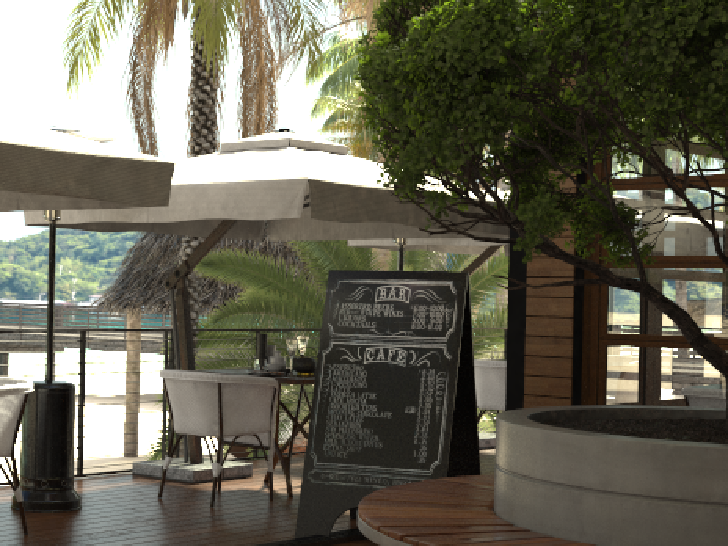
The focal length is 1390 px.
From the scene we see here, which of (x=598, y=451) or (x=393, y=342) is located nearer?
(x=598, y=451)

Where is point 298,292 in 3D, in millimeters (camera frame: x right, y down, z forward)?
(-745, 224, 15840)

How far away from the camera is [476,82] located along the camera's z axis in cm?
384

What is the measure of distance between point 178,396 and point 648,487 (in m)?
4.47

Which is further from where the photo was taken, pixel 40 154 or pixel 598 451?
pixel 40 154

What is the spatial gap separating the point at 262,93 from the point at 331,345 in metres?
8.96

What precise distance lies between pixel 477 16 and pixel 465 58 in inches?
5.5

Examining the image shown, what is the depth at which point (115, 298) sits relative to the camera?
26073 mm

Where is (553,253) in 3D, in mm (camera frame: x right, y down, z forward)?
(629, -65, 4790)

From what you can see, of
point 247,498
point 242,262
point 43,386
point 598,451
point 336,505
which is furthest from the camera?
point 242,262

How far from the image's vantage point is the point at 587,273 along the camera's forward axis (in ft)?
27.5

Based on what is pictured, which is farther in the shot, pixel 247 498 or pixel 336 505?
pixel 247 498

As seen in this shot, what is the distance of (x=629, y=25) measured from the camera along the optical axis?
3.60m

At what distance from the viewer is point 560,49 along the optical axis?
3.73 m

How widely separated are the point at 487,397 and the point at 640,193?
3105 millimetres

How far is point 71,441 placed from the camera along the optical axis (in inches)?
306

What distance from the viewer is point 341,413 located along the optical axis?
7259mm

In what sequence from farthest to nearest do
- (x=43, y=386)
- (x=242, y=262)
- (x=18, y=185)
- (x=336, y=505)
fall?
(x=242, y=262)
(x=43, y=386)
(x=336, y=505)
(x=18, y=185)

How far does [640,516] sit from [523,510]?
0.47 metres

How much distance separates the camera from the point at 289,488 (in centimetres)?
863

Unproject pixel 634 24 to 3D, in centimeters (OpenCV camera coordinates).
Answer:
(67, -62, 359)

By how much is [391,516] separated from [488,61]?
164 cm

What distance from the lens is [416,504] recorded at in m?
4.98
